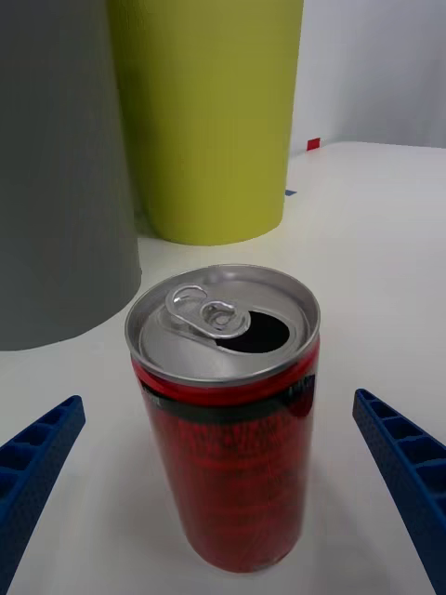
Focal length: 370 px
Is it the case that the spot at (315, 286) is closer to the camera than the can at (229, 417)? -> Nope
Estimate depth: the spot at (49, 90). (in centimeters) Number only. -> 19.2
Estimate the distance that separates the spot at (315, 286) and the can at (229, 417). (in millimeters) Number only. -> 230
